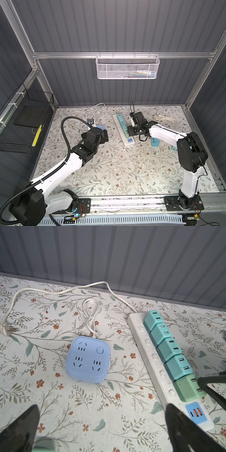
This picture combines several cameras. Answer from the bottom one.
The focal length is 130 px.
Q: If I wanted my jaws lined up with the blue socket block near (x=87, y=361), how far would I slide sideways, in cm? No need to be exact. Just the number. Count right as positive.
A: -3
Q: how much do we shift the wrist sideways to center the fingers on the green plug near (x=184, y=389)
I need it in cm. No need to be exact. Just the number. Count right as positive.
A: 17
